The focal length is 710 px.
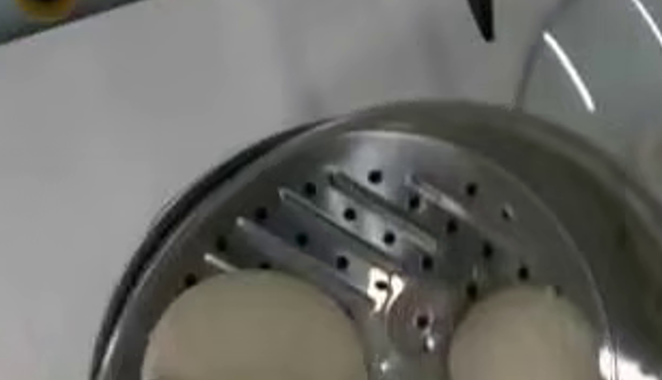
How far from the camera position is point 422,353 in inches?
14.91

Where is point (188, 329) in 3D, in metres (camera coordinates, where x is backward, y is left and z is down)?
(-0.236, 0.049, 0.047)

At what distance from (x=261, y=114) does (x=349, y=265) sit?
0.597 feet

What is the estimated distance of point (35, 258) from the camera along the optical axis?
17.95 inches

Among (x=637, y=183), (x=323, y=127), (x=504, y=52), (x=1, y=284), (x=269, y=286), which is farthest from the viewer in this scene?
(x=504, y=52)

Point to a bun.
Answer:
(250,370)

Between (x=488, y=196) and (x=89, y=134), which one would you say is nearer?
(x=488, y=196)

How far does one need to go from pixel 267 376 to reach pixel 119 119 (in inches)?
11.81

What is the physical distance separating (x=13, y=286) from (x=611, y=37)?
0.492m

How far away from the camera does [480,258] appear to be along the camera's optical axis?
1.292ft

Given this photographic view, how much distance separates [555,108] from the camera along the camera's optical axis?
58.9 centimetres

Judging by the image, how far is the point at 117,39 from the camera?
480mm

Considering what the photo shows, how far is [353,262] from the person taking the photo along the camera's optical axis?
368 millimetres

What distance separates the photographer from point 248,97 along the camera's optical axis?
51.0cm

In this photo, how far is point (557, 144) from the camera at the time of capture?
32.6cm

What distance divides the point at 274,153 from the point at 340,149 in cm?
8.9

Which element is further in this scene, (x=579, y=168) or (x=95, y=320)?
(x=95, y=320)

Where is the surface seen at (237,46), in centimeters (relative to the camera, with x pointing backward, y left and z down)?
(-50.8, 6.8, -10.1)
